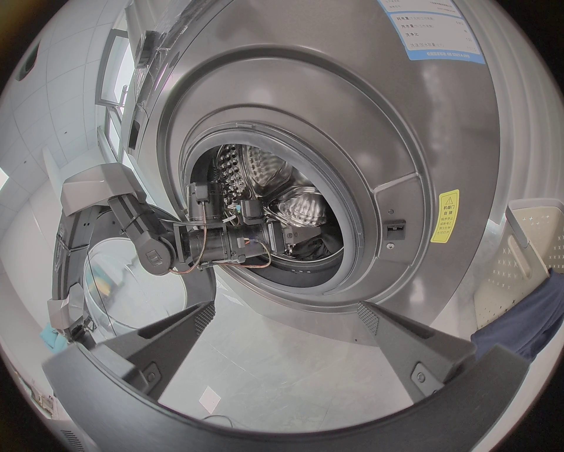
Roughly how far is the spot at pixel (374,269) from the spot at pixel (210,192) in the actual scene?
about 23.9 cm
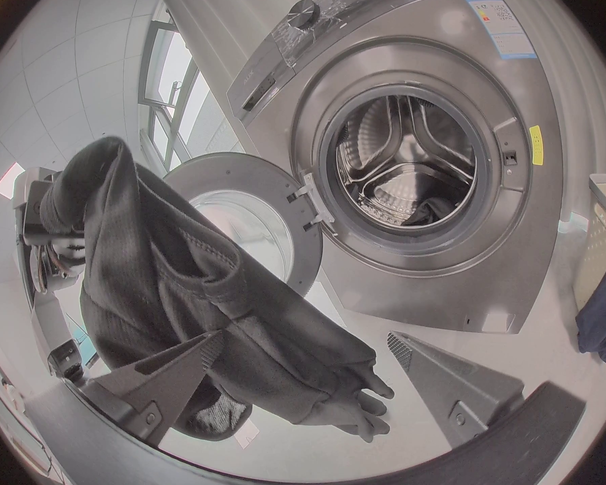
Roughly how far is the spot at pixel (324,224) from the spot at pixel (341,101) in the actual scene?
about 28.5 cm
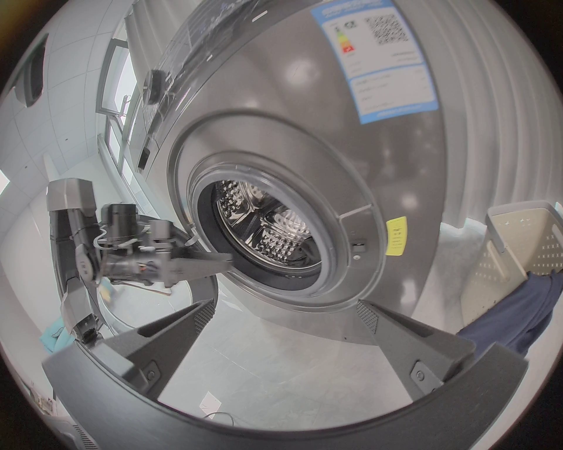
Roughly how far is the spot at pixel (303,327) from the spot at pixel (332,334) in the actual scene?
about 10.5 cm
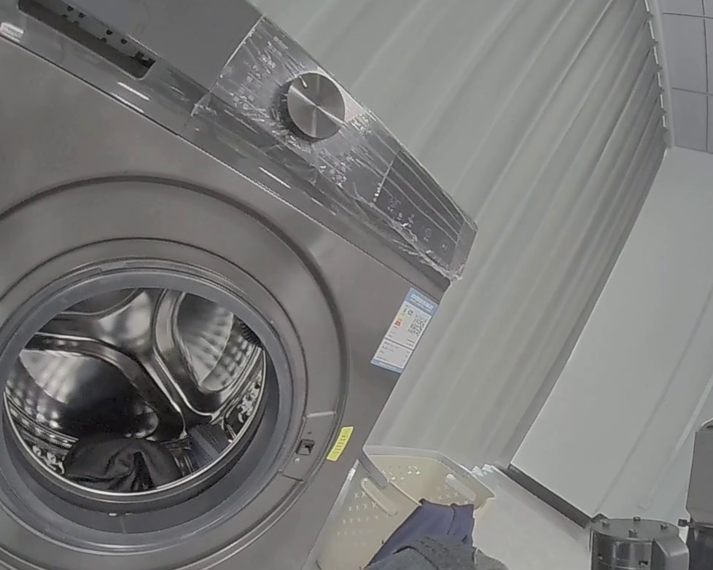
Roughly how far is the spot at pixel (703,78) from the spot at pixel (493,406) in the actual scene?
about 245.3 cm
